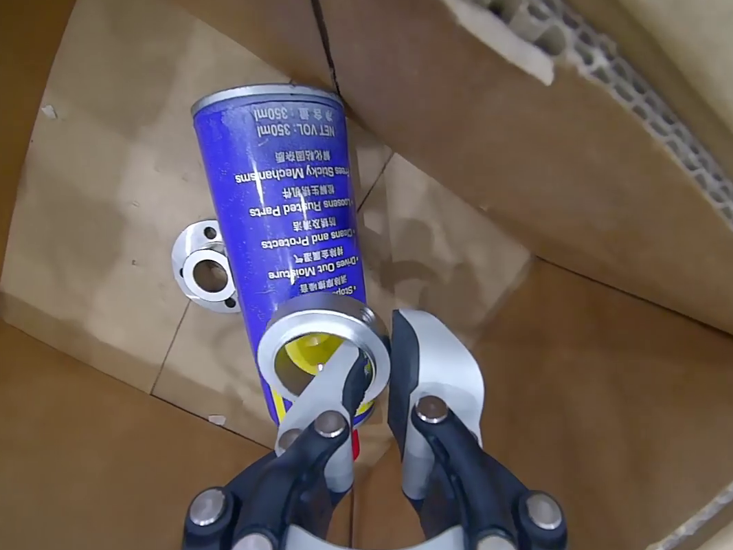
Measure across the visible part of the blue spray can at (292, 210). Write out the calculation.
Real size ≈ 6.0 cm
Endpoints: (221, 228), (353, 195)
Size in the image = √((353 − 221)² + (228 − 195)²) = 136 px
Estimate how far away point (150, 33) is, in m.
0.157
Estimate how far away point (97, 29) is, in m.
0.154
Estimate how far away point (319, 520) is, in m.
0.076
